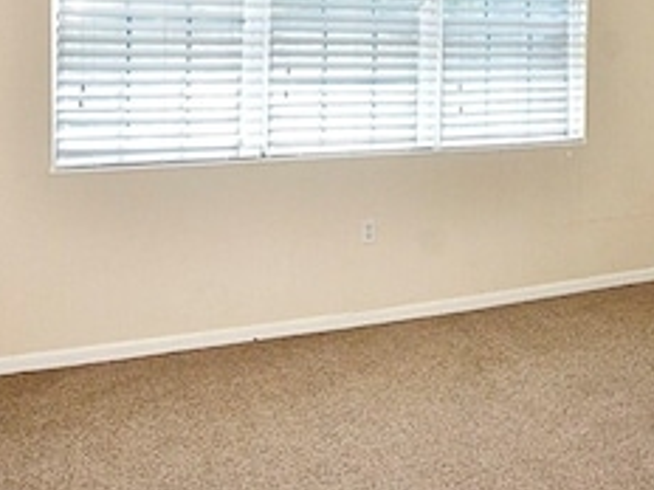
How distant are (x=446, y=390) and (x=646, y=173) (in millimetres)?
2035

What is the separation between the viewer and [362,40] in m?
3.96

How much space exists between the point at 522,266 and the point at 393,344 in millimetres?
971

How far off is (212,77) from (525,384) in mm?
1903

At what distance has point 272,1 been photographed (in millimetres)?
3773

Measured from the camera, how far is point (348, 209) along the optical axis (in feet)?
13.8

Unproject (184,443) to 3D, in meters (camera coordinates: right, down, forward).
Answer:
(-0.47, 0.67, 3.23)

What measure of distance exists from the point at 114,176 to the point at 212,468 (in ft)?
4.62

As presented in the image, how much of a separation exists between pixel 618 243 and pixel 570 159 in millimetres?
619

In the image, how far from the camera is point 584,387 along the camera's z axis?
3.51m

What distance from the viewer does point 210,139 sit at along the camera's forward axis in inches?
152

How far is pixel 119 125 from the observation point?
3.72 metres

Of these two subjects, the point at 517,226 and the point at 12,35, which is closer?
the point at 12,35

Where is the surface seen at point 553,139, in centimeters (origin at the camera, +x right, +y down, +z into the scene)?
(124, -57, 440)

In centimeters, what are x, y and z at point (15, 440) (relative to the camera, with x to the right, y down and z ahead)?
(-105, 65, 332)

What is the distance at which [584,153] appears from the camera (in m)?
4.53

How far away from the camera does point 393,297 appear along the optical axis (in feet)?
14.3

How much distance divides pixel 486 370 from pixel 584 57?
1822mm

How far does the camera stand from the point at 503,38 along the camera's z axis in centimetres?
420
